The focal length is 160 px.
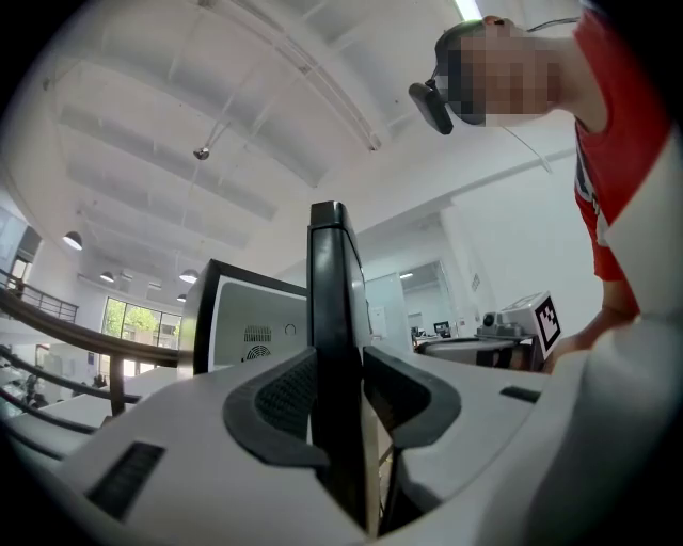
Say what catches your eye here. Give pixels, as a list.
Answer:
- fridge door [333, 277]

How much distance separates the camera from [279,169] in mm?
2284

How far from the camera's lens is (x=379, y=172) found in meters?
1.87

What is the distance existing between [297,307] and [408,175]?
1.87m

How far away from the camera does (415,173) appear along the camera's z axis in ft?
5.04

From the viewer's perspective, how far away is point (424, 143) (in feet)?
5.08

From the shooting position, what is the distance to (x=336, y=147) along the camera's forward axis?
86.31 inches

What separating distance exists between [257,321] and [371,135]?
8.185 feet

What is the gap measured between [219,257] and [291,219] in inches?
150.36

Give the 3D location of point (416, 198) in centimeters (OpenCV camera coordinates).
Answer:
(77.0, -72.3, 145.9)

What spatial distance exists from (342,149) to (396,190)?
52.61 inches

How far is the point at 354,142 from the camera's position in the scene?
2.11 m

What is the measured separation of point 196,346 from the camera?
17.0cm

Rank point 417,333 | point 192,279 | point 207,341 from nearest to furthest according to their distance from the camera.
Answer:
point 207,341
point 192,279
point 417,333

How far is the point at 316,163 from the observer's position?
245.2cm

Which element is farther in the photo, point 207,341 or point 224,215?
point 224,215

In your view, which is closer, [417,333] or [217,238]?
[217,238]

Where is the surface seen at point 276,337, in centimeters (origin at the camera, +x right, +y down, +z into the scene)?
(-21.5, 22.9, 50.6)
